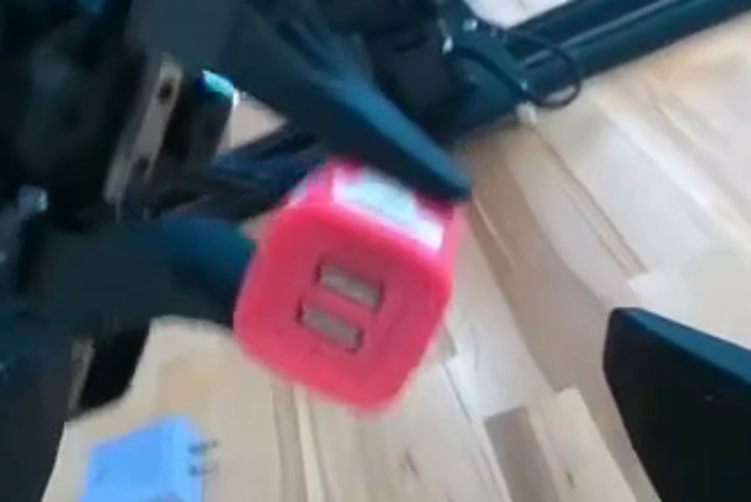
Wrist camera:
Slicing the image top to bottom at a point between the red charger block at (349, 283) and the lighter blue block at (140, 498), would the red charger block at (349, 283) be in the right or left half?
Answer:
Right.
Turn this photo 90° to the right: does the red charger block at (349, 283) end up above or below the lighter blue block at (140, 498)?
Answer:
Below.
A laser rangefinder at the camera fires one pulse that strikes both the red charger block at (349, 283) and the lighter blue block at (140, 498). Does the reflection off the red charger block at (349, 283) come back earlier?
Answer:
Yes.
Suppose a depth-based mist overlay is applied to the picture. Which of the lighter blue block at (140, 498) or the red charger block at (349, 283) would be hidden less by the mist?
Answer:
The red charger block.
